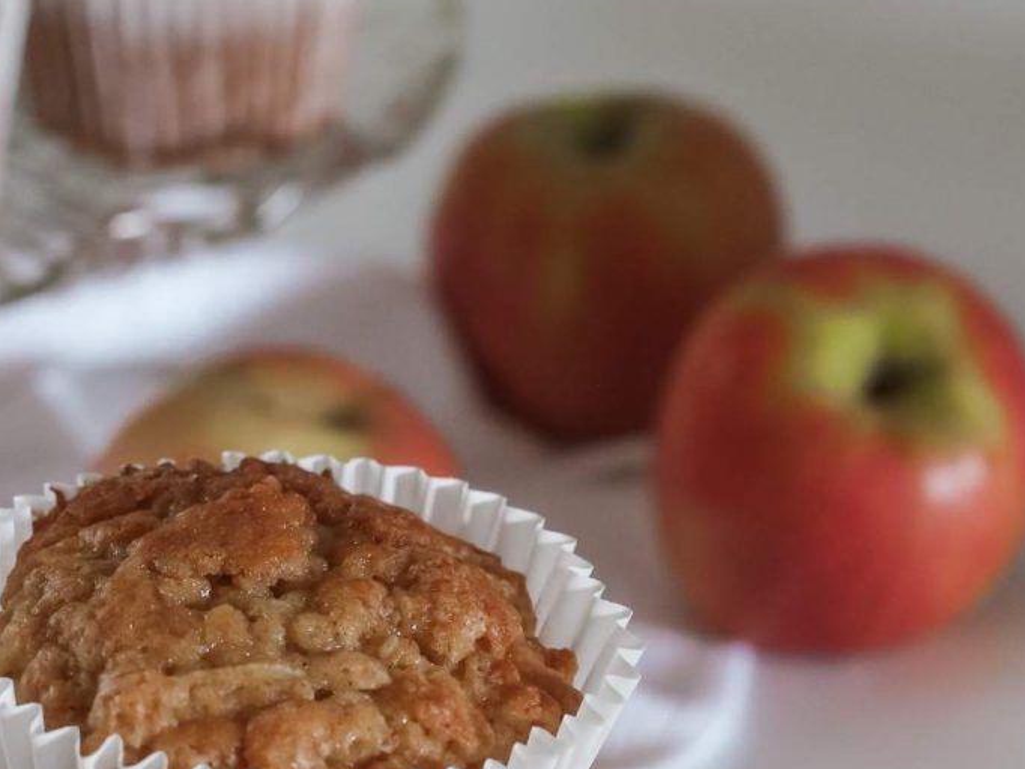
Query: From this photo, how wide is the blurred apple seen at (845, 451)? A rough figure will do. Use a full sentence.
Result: For the blurred apple seen at (845, 451), the width is 7 centimetres.
